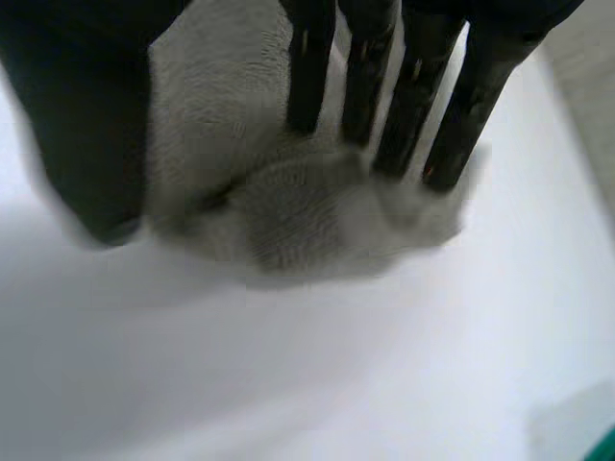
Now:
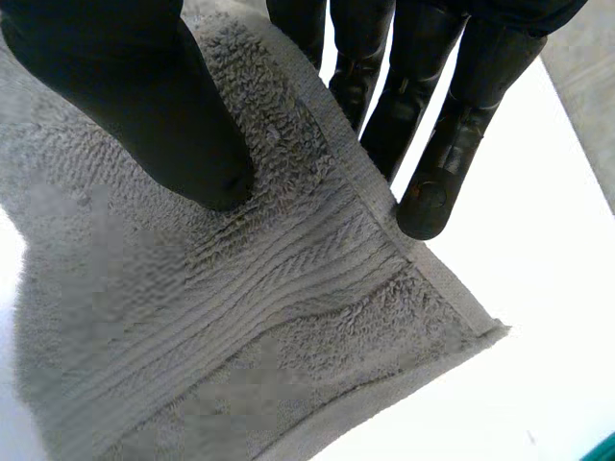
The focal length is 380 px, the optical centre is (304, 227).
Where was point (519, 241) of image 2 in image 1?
[522, 222]
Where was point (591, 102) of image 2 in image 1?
[590, 84]
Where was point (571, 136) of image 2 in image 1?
[567, 119]
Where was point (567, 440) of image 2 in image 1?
[569, 437]
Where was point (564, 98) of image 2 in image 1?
[562, 79]
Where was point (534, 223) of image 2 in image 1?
[536, 204]
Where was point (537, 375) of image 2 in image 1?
[541, 366]
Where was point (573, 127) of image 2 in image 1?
[569, 110]
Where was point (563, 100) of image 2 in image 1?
[561, 81]
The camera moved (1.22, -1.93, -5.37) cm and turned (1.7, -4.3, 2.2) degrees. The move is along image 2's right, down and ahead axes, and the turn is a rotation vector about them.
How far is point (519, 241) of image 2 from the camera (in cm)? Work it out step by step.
Match in image 1: (522, 222)
Lens distortion: small
With the camera's turn undone = (522, 222) rotated by (-1.7, 4.3, -2.2) degrees = (561, 224)
Disparity in x = 561 - 519 = 42 px
Pixels from centre = 561 - 304 = 257 px
Depth = (focal length · move right - pixels from centre · move ahead) / disparity = (380 · 1.22 - 257 · (-5.37)) / 42 = (463.6 - (-1380.09)) / 42 = 1843.69 / 42 = 43.9 cm
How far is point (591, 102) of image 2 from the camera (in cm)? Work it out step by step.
Match in image 1: (590, 84)
Lens distortion: small
With the camera's turn undone = (590, 84) rotated by (-1.7, 4.3, -2.2) degrees = (628, 76)
Disparity in x = 628 - 591 = 37 px
Pixels from centre = 628 - 304 = 324 px
Depth = (focal length · move right - pixels from centre · move ahead) / disparity = (380 · 1.22 - 324 · (-5.37)) / 37 = (463.6 - (-1739.88)) / 37 = 2203.48 / 37 = 59.6 cm
